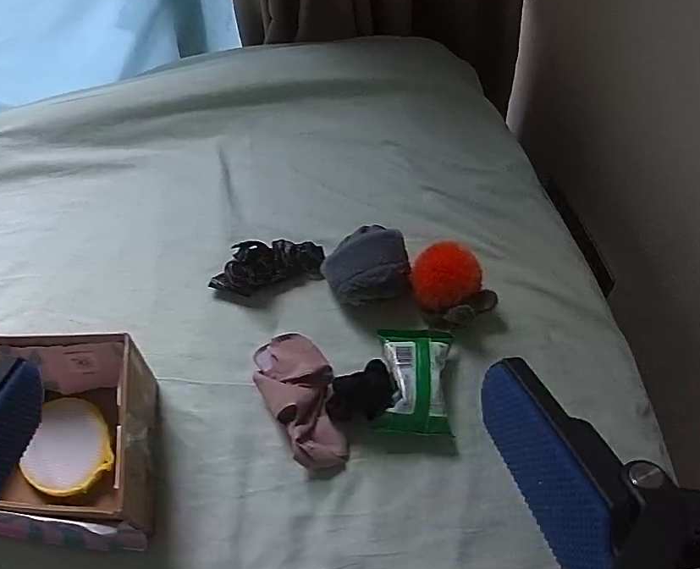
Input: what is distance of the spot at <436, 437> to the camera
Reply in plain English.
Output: Looks like 0.459 m.
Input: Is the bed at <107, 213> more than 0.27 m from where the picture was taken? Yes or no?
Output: Yes.
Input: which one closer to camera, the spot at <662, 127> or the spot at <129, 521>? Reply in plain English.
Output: The nearer one is the spot at <129, 521>.
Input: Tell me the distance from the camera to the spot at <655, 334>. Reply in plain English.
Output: I'd say 0.654 m.
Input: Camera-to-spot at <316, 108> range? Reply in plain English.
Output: It's 0.711 m away.
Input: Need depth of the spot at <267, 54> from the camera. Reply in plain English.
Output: The depth is 0.743 m.
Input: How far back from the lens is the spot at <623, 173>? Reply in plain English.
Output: Estimated at 0.678 m.
